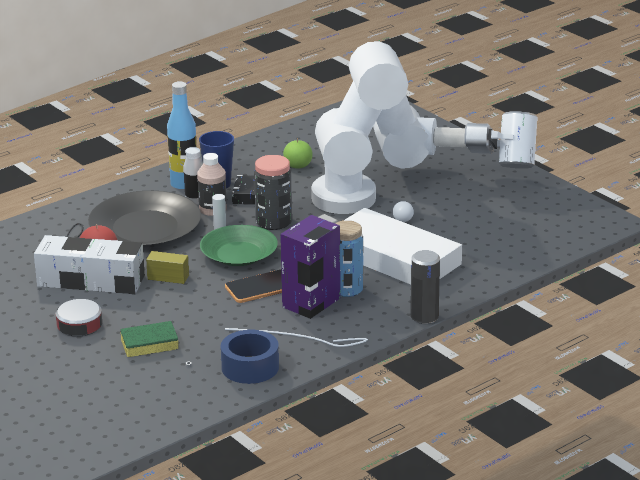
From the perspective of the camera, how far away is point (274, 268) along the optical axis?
11.704 feet

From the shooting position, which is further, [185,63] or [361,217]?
[185,63]

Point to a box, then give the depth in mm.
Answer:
(399, 244), 3552 mm

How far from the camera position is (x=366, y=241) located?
3.564 meters

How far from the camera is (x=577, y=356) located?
4.877 meters

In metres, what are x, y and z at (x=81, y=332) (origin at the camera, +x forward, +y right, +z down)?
(3.351, -0.441, 0.171)

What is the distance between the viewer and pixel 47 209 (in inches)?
149.14

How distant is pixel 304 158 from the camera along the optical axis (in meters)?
3.904

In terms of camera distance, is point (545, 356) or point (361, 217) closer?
point (361, 217)

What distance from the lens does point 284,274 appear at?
339.8 cm

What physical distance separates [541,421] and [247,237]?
1.285 meters

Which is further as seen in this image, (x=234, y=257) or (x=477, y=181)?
(x=477, y=181)

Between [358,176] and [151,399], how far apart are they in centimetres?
80.0

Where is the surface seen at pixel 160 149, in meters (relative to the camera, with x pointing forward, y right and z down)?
(5.977, -0.527, -0.299)

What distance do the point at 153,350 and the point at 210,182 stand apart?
530mm

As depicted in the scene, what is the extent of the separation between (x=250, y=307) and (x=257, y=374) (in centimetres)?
25.6

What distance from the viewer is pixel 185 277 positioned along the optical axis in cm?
352.3

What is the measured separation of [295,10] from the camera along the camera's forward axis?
699.7cm
